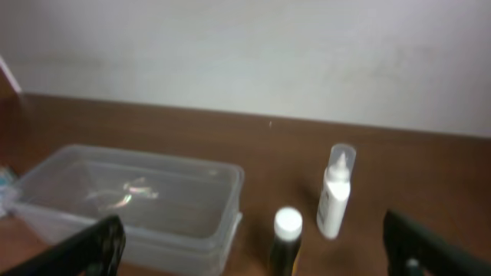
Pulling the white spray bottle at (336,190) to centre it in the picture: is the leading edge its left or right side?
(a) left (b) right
(a) left

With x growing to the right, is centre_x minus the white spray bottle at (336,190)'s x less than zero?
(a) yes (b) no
(a) yes

